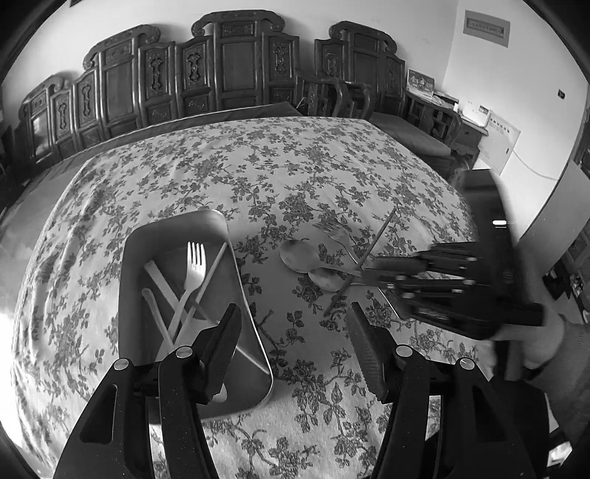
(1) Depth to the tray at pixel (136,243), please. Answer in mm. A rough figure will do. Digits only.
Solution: 218
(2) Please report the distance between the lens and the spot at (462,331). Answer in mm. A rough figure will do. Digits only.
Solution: 127
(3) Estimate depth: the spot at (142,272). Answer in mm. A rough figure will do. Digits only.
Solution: 229
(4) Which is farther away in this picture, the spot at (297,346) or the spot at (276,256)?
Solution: spot at (276,256)
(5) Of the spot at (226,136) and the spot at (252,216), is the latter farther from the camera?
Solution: No
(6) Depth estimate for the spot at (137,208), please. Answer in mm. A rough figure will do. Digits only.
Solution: 317
